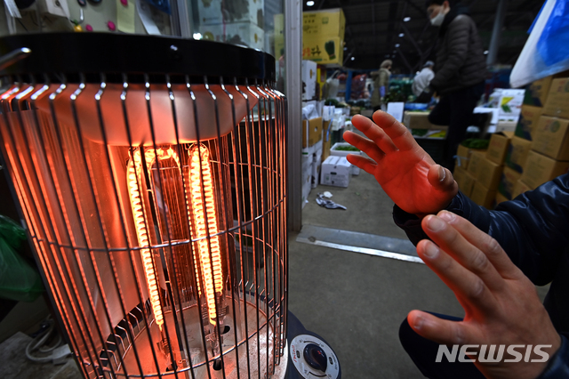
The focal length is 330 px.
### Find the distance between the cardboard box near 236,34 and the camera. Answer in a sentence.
That's 1.85 m.

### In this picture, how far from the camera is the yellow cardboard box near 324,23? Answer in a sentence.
I'd say 3.00 m.

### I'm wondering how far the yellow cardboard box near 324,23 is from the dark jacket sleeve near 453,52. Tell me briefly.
Roughly 1.25 m in a straight line.

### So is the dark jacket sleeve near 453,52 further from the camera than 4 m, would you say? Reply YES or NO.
NO

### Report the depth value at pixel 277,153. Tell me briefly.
0.79 m or so.

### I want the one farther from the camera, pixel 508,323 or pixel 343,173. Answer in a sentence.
It's pixel 343,173.

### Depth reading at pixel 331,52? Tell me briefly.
3.02 m from the camera.

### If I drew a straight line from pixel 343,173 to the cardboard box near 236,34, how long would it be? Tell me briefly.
1.51 m

